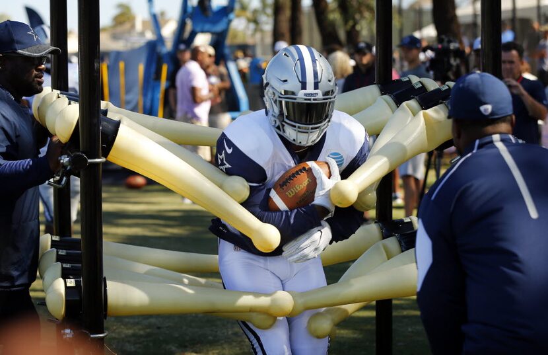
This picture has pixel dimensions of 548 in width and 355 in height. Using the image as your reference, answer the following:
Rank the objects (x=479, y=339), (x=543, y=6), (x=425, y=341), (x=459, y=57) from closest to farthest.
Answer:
1. (x=479, y=339)
2. (x=425, y=341)
3. (x=459, y=57)
4. (x=543, y=6)

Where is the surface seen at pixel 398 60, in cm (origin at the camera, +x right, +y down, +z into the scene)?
(310, -291, 2083)

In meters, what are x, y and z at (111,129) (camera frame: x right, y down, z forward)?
(-0.67, -0.20, 3.47)

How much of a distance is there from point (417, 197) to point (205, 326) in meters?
3.79

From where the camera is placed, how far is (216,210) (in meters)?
3.54

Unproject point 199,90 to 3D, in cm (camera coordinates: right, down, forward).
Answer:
(-100, -115, 1111)

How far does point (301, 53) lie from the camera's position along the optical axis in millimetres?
3781

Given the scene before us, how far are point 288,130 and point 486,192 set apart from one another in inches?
51.7

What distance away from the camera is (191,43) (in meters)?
15.1

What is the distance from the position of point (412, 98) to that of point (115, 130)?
160 cm

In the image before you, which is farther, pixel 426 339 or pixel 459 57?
pixel 459 57

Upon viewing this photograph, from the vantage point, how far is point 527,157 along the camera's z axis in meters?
2.66

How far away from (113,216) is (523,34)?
15.8m

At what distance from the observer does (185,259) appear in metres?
4.39

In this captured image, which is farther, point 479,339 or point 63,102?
point 63,102

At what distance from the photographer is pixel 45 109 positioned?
3705mm

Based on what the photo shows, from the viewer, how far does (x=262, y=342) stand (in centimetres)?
372

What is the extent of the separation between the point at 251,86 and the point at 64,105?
17.2 metres

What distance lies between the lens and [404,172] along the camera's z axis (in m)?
8.54

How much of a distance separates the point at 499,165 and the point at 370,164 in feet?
3.64

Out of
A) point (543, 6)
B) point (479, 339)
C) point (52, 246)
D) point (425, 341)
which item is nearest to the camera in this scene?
point (479, 339)

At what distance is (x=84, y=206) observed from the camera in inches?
133

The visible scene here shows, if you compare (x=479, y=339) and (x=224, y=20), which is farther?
(x=224, y=20)
